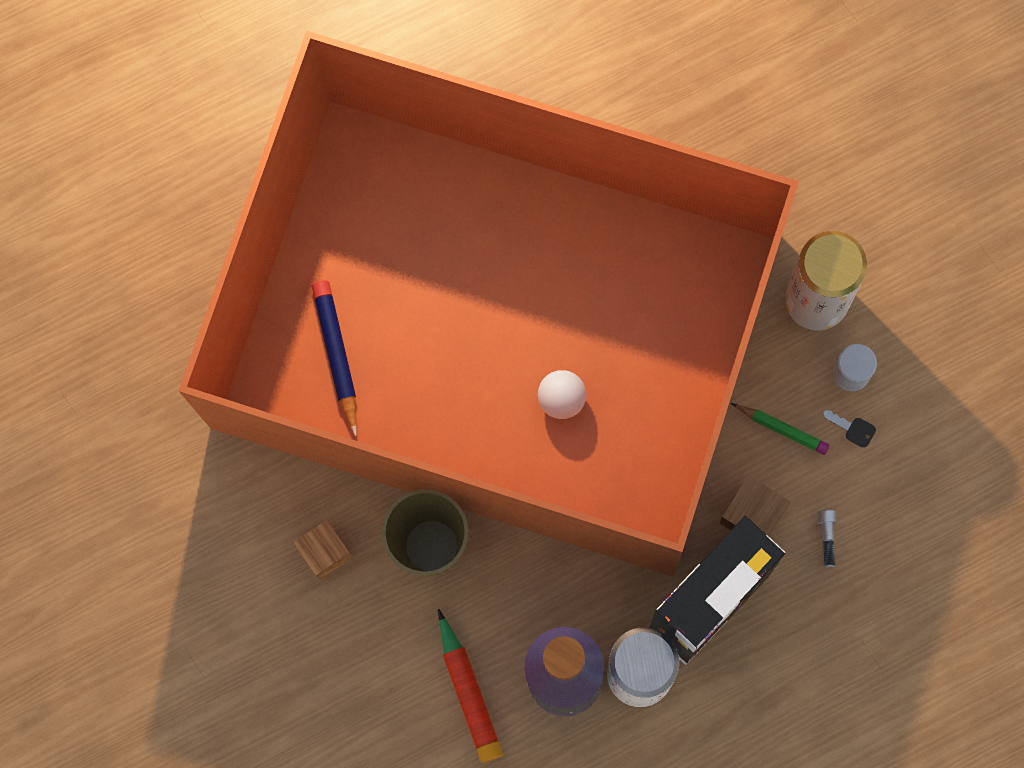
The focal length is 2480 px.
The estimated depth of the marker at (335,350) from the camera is 2.04 m.
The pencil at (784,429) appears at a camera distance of 2.03 m.
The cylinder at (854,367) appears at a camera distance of 2.00 m.
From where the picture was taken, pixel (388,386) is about 2.05 m away.
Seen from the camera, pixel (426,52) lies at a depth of 2.10 m.
